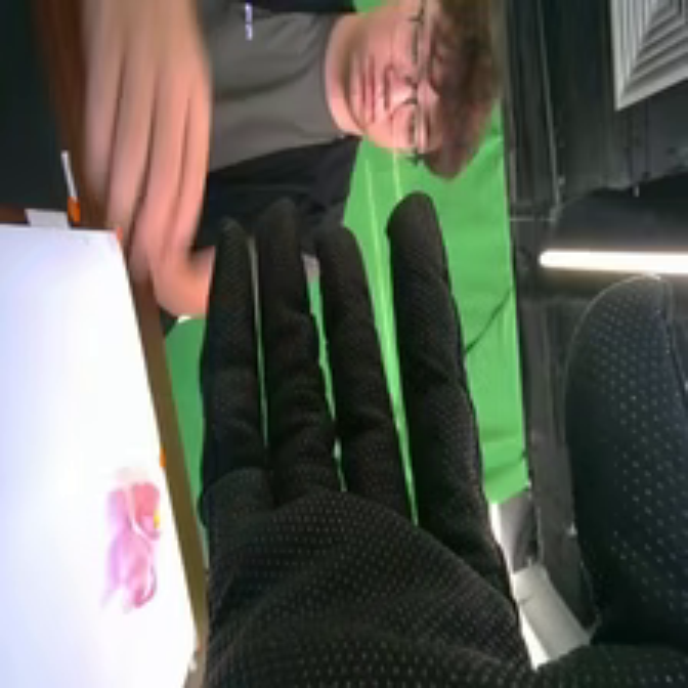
the white sheet at column 59, row 385 distance to camera ... 0.27 meters
the pink flower at column 133, row 539 distance to camera ... 0.33 meters
the point at column 615, row 139 distance to camera ... 1.65 meters
the point at column 588, row 59 distance to camera ... 1.73 meters
the point at column 618, row 228 distance to camera ... 1.69 meters
the point at column 465, row 281 distance to camera ... 1.34 meters
viewer distance to the point at column 646, row 152 ... 1.54 meters
